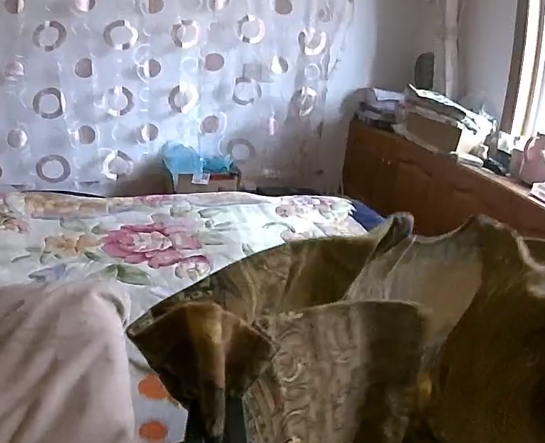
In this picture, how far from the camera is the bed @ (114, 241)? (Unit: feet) about 3.6 feet
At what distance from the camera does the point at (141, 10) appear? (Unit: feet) about 5.7 feet
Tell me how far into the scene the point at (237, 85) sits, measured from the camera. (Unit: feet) about 6.7 feet
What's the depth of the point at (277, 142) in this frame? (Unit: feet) about 7.3 feet
